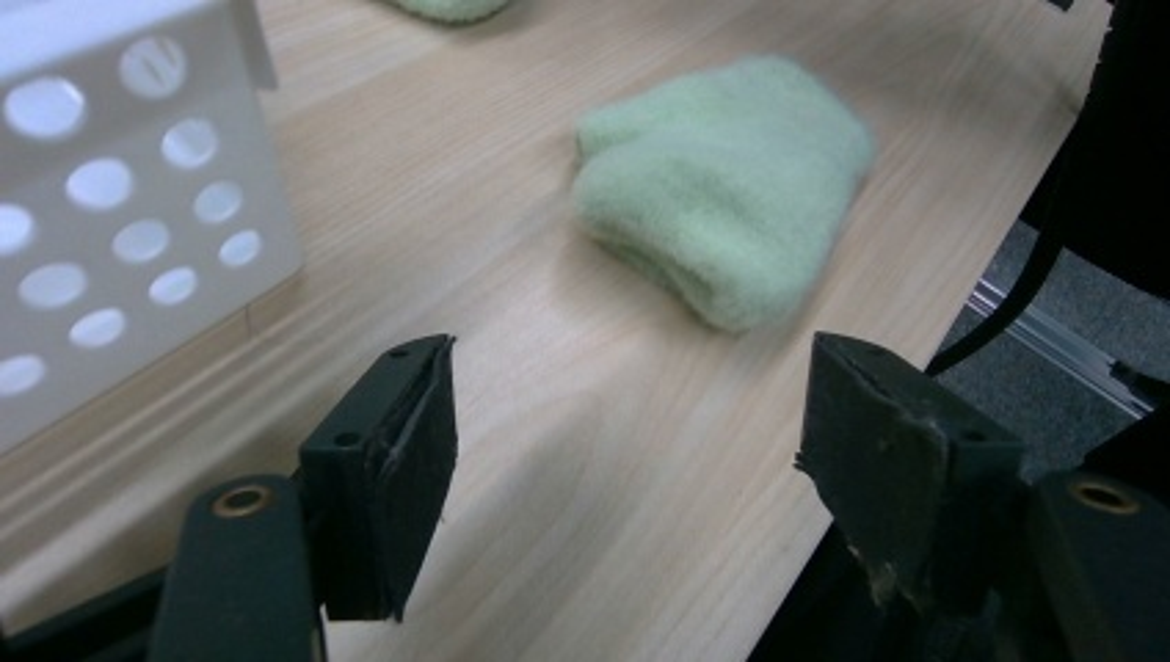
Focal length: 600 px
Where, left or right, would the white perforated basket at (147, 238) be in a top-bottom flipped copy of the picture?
left
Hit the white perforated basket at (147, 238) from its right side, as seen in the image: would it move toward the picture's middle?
no
